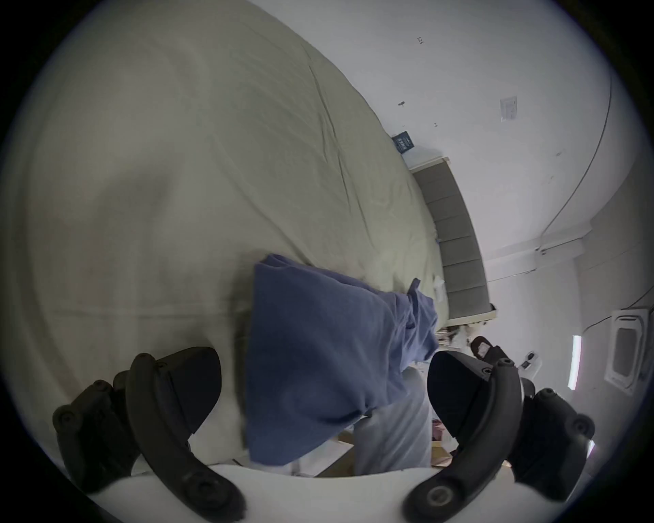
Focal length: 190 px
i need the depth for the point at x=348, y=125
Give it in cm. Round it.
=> It's roughly 34 cm from the lens.
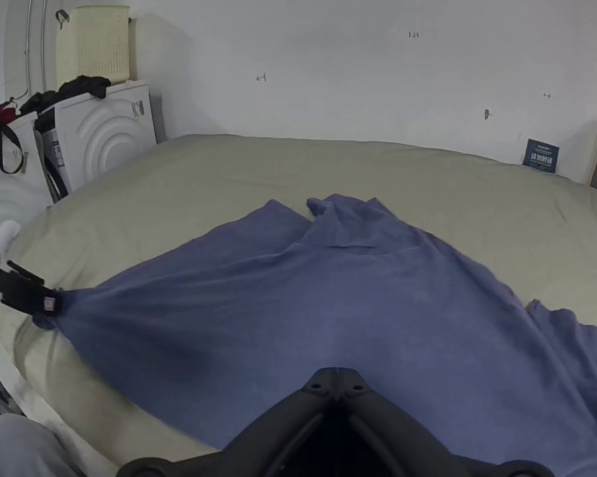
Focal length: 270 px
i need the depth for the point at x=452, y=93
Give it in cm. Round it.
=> It's roughly 87 cm from the lens.
